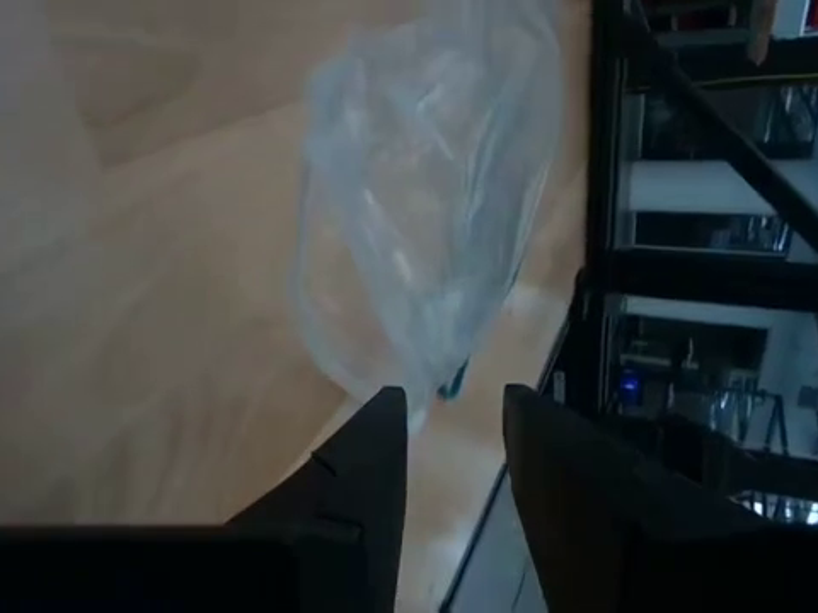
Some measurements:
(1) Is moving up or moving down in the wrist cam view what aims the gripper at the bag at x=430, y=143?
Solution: Up
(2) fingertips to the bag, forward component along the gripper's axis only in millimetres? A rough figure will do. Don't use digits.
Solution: One hundred fourteen millimetres
